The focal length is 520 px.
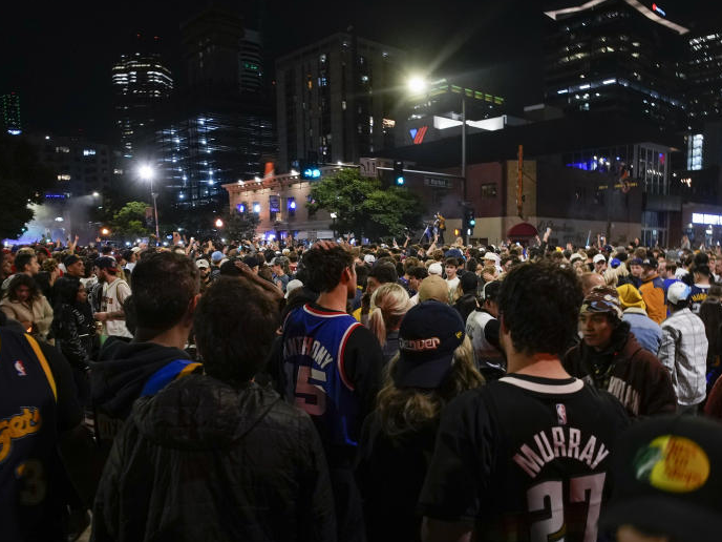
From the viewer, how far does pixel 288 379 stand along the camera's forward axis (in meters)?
4.11

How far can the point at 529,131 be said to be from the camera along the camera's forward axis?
63554 millimetres

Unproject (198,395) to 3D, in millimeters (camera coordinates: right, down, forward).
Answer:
(-591, 461, 1954)

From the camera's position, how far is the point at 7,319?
18.0 feet

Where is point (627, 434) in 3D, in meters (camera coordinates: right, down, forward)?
(0.64, 0.39, 1.17)

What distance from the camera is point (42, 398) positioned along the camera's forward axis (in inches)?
102

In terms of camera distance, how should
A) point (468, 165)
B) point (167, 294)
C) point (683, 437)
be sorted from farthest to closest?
point (468, 165) → point (167, 294) → point (683, 437)

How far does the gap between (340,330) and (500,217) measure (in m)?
50.2

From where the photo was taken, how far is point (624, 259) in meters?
12.8

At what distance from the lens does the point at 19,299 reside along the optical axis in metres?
7.42

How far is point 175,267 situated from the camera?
9.55 feet

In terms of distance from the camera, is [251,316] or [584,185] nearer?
[251,316]

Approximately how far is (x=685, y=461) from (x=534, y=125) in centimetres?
6903

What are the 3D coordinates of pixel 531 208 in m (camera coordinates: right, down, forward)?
(17.18, -6.28, 50.65)

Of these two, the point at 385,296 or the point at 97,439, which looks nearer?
the point at 97,439

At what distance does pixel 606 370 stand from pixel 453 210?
55179 millimetres

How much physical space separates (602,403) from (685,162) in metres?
89.7

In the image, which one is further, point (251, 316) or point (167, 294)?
point (167, 294)

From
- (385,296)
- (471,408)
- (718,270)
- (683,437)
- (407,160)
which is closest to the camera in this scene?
(683,437)

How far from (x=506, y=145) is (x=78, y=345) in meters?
62.5

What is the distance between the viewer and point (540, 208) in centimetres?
5128

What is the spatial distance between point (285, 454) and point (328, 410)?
1730 mm

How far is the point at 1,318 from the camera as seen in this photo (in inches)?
197
